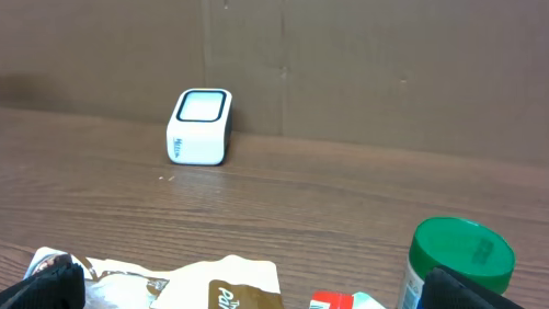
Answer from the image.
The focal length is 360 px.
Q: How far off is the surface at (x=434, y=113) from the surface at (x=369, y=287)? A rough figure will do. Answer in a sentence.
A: The distance from the surface at (x=369, y=287) to the surface at (x=434, y=113) is 13 inches.
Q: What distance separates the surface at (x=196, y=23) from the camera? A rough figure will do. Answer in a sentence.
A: The depth of the surface at (x=196, y=23) is 24 inches.
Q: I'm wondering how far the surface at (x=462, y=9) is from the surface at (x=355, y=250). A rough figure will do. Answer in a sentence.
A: The estimated distance from the surface at (x=462, y=9) to the surface at (x=355, y=250) is 14 inches.
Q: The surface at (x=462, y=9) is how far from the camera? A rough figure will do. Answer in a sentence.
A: The camera's distance to the surface at (x=462, y=9) comes out to 20 inches.
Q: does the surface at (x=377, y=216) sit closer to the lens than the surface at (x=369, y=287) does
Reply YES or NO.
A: NO
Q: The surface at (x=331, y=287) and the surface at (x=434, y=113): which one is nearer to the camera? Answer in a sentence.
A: The nearer to the camera, of the surface at (x=331, y=287) and the surface at (x=434, y=113), is the surface at (x=331, y=287).
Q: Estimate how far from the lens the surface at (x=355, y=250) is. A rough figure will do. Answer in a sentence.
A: The surface at (x=355, y=250) sits 15 inches from the camera.
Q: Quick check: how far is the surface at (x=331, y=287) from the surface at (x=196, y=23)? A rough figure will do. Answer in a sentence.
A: The distance of the surface at (x=331, y=287) from the surface at (x=196, y=23) is about 19 inches.
